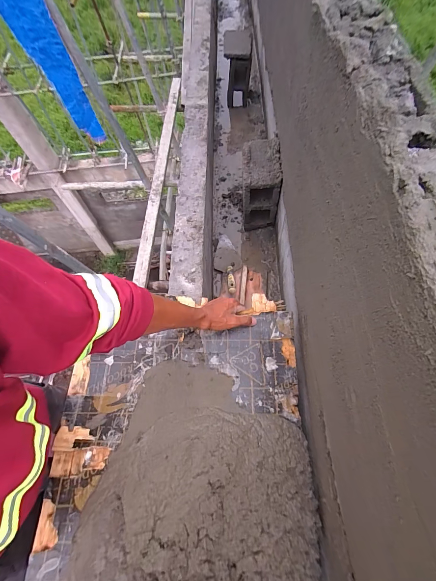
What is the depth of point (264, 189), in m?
0.989
